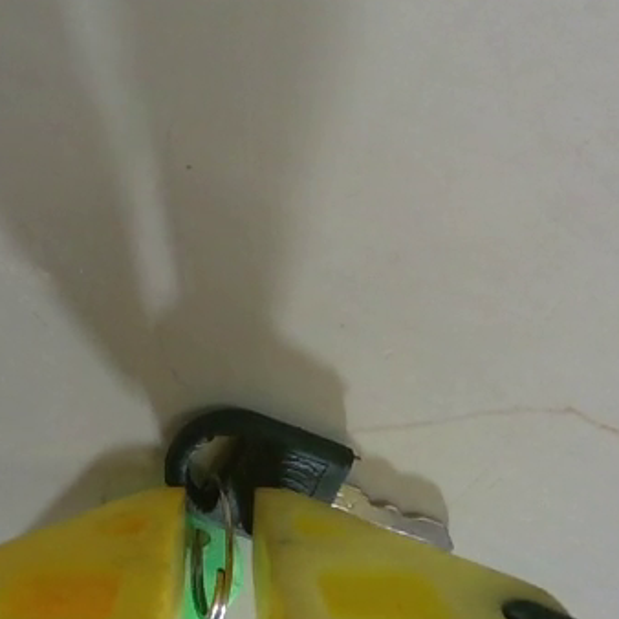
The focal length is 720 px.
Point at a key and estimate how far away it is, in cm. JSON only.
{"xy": [273, 453], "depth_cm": 9.2}
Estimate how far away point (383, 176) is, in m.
0.084
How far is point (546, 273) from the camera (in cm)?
8.6
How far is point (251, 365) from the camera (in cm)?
9.2
